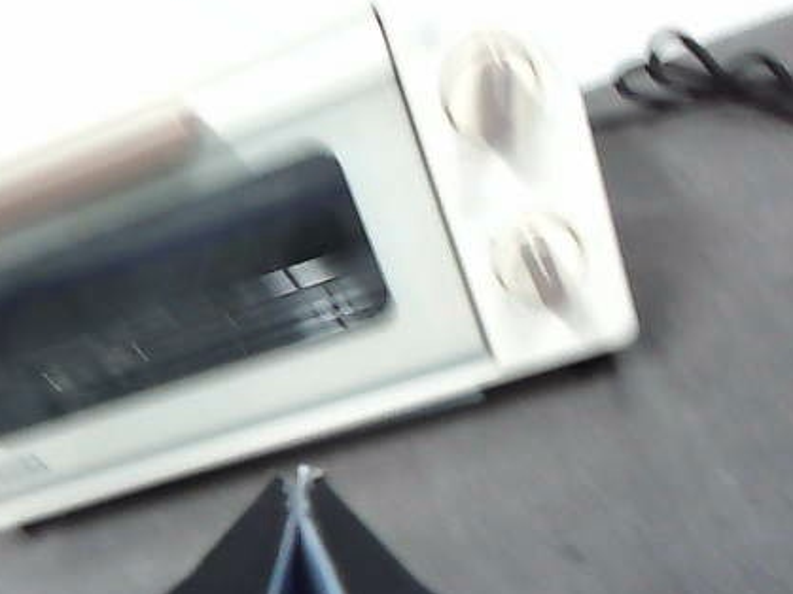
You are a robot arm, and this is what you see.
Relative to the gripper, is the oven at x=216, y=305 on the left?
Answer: Yes
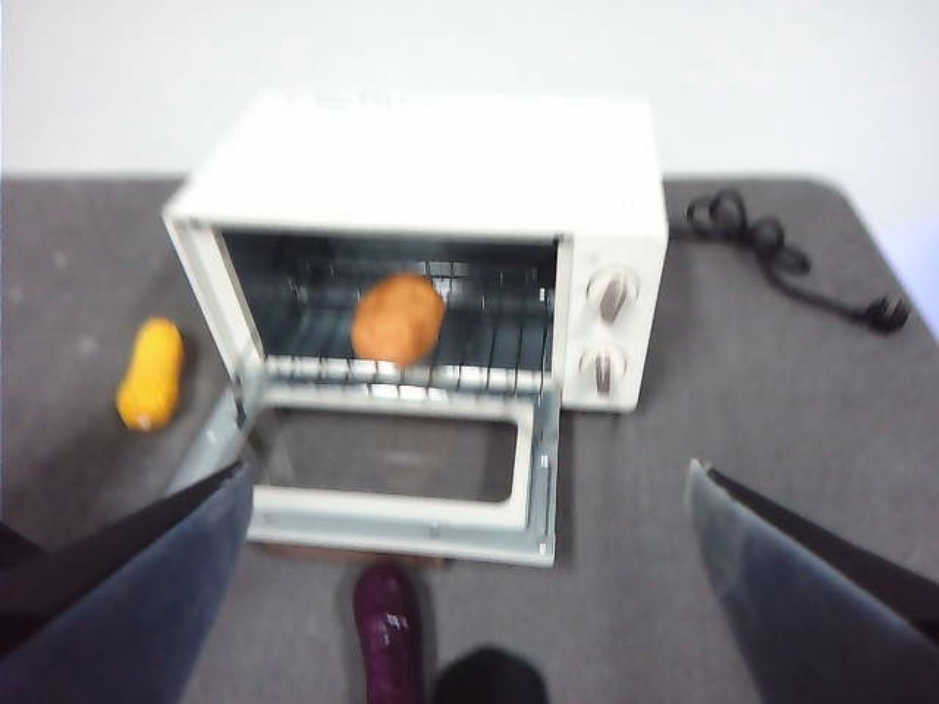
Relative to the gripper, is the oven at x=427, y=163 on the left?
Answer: Yes
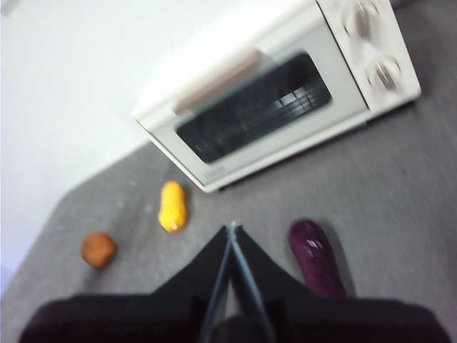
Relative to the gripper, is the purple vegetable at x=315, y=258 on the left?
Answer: No
